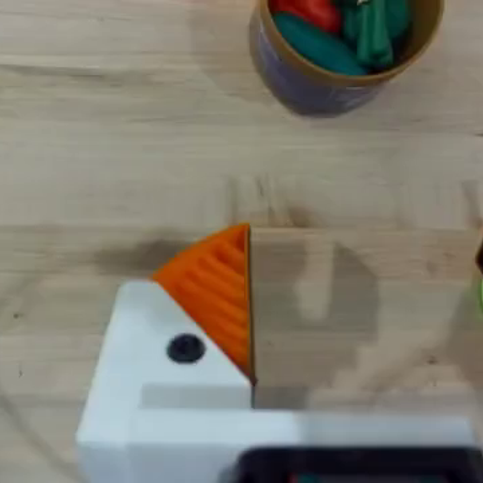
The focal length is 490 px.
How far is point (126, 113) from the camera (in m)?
0.425
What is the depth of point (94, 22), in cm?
42.5
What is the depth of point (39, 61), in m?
0.419
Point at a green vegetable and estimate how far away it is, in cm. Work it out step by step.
Pixel: (324, 43)
Edges: (275, 24), (367, 72)
Apparent span = sqrt((367 - 275)^2 + (72 - 24)^2) = 104 px
Physical span: about 7.9 cm
Depth = focal length * physical span / apparent span = 490 * 7.9 / 104 = 37.2 cm
